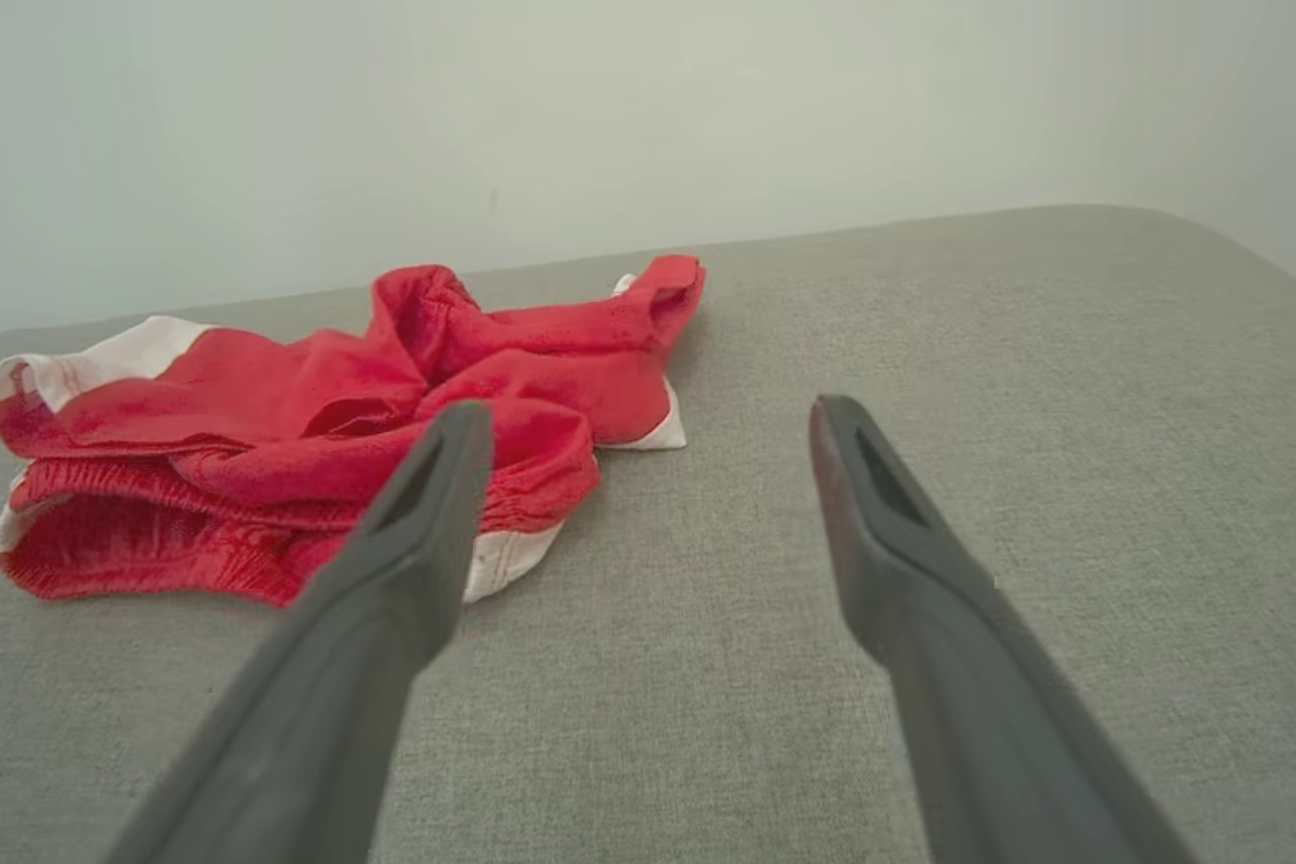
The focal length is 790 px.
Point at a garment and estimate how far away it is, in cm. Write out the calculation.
Position in the image: (339, 431)
Edge pixels: (7, 447), (656, 426)
Size in the image = sqrt((656 - 7)^2 + (447 - 426)^2) = 649 px
Actual size ≈ 22.9 cm
Depth = focal length * actual size / size in the image = 790 * 22.9 / 649 = 27.9 cm
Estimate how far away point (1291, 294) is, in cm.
39.7
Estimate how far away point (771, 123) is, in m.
0.62
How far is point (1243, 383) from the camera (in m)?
0.32
